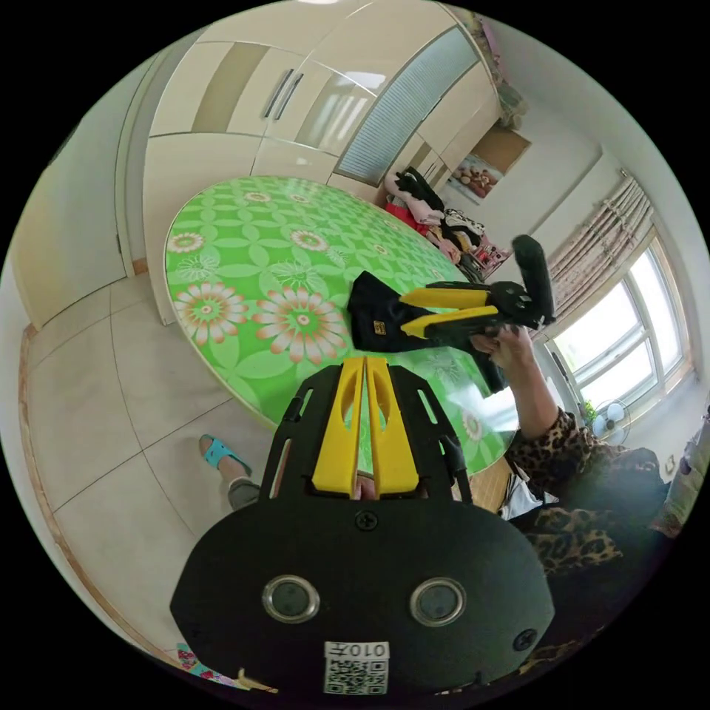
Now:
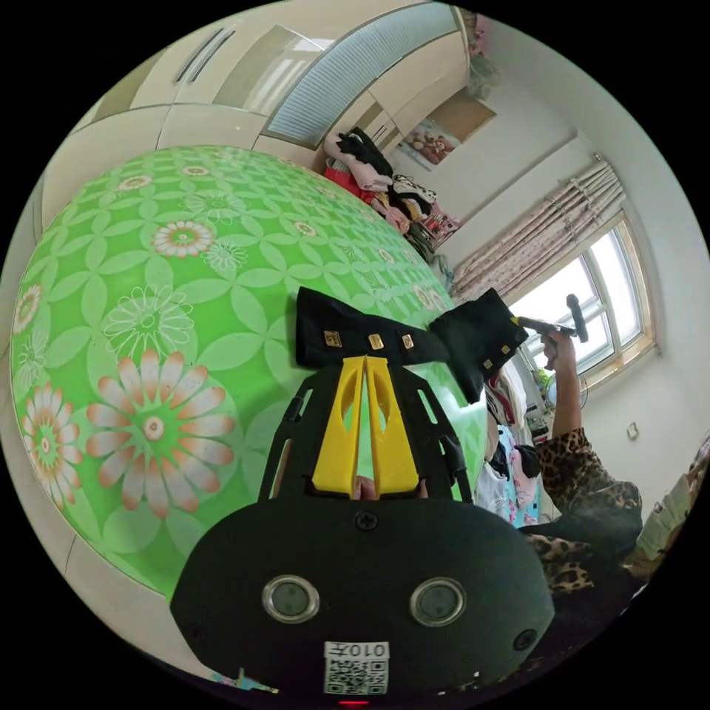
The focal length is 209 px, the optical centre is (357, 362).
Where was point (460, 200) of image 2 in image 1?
[506, 231]
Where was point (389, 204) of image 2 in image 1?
[442, 236]
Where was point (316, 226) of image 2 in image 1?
[387, 248]
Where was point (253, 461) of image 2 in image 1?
[356, 351]
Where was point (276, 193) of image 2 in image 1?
[357, 222]
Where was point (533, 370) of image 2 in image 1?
[579, 403]
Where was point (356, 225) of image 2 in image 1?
[414, 251]
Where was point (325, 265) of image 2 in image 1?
[395, 273]
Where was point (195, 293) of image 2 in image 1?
[324, 270]
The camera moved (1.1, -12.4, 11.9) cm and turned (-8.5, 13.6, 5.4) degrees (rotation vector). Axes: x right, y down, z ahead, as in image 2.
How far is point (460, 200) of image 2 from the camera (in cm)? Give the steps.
Match in image 1: (506, 231)
Lens distortion: too large to triangulate
Estimated depth: about 145.4 cm
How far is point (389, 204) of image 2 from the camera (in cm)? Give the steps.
Match in image 1: (442, 236)
Lens distortion: too large to triangulate
Estimated depth: about 134.0 cm
